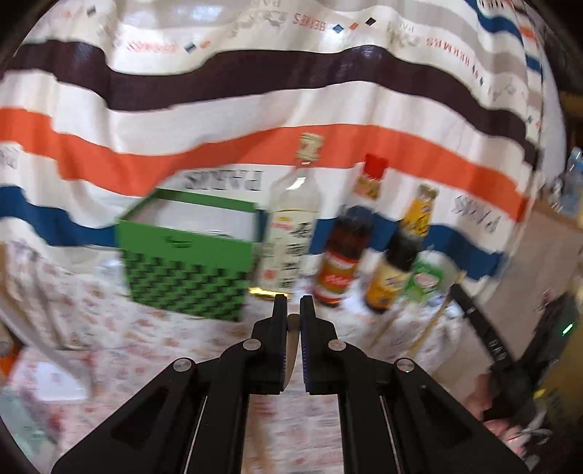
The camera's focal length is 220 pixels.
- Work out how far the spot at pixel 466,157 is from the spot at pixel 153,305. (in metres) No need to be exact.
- I'd say 0.57 metres.
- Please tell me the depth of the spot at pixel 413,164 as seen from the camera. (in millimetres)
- The depth is 288 millimetres.
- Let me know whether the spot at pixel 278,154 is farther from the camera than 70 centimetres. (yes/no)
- No
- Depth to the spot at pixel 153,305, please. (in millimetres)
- Around 265 millimetres.
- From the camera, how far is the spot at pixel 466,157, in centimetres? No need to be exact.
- The depth is 29 centimetres.
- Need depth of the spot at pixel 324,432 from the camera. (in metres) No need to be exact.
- The spot at pixel 324,432 sits about 0.27 metres away.
